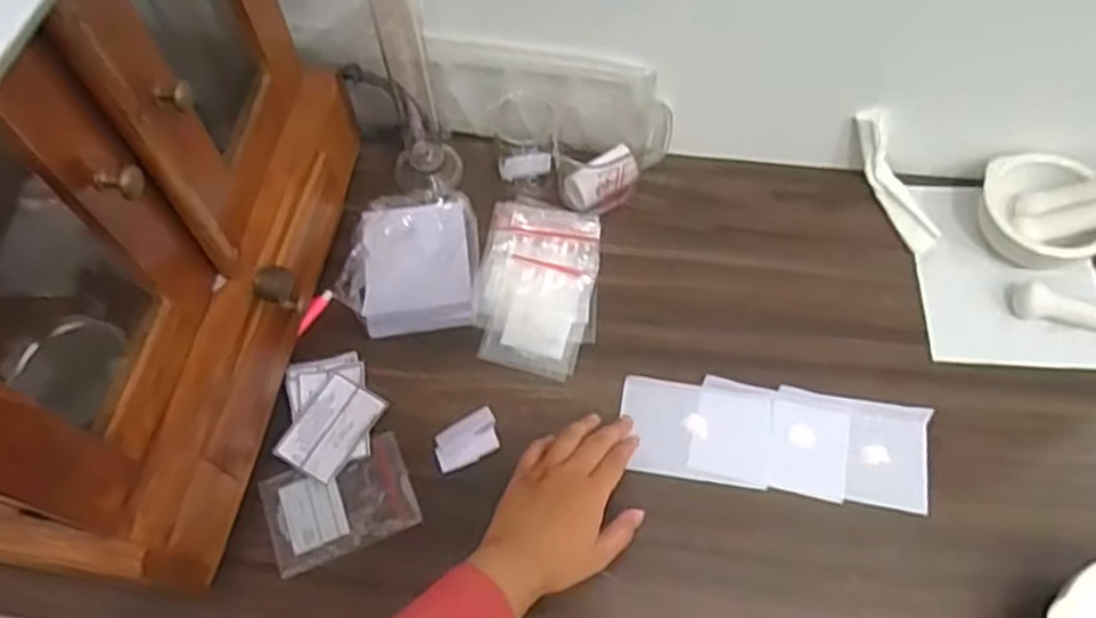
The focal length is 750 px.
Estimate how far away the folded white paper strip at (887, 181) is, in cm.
62.7
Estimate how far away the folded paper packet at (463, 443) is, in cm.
55.3
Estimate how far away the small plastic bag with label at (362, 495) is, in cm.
53.5
